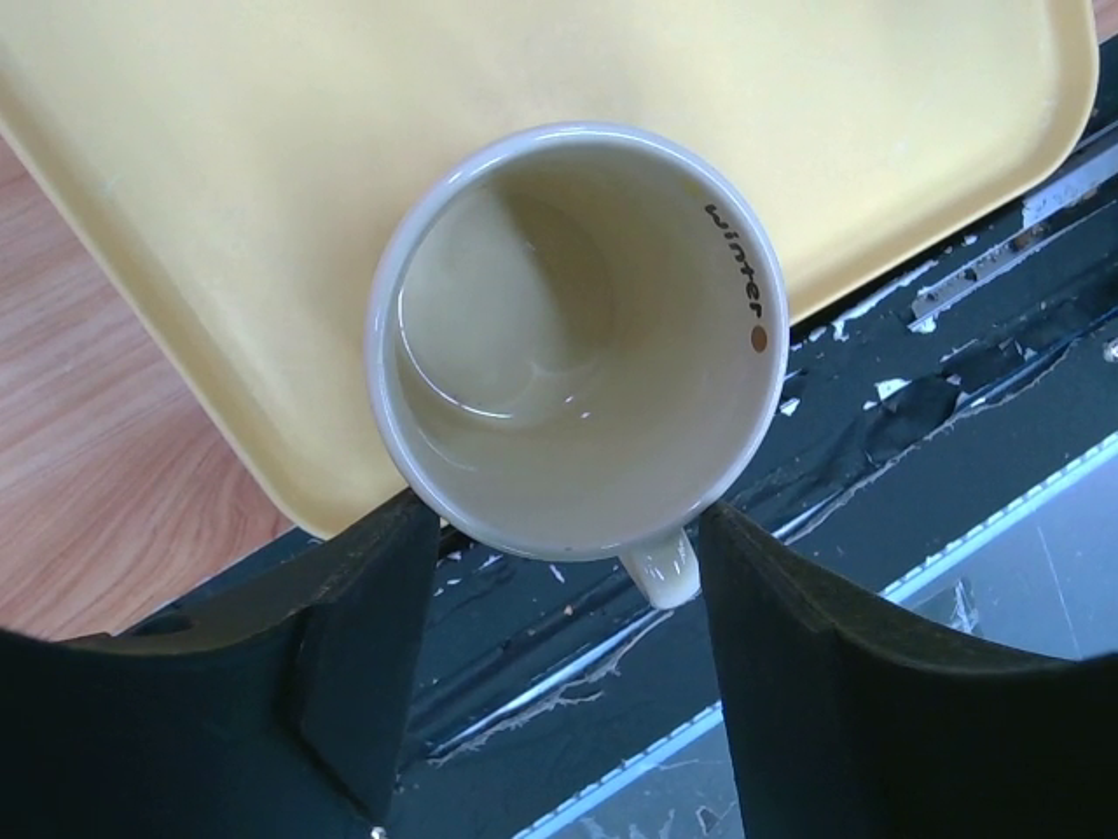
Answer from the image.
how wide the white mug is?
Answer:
0.079 m
